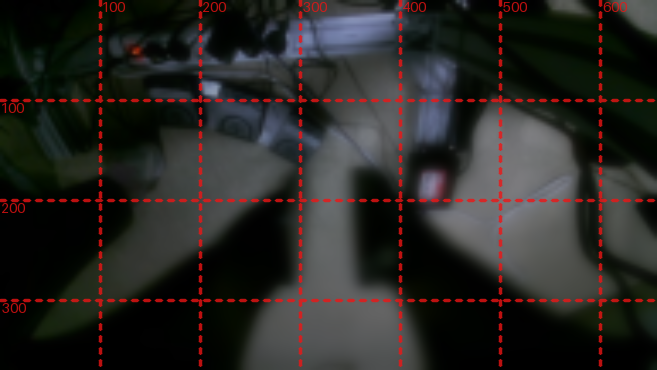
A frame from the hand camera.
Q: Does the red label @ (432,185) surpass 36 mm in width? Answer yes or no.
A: Yes.
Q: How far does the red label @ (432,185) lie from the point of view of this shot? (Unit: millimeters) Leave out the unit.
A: 601
